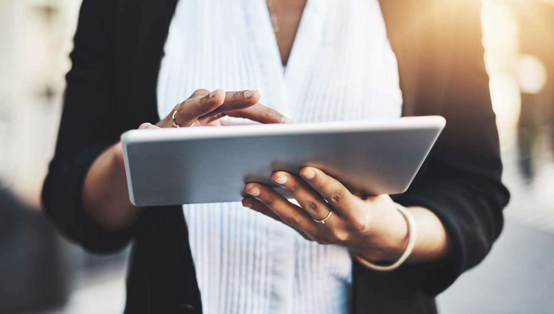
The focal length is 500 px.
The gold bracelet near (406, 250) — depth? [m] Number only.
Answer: 0.453
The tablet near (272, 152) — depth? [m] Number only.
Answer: 0.322
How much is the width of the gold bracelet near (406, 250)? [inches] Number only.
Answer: 2.3
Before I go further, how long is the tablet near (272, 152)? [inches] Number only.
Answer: 7.9
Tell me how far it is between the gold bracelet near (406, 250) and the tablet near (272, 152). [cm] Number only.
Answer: 19.8
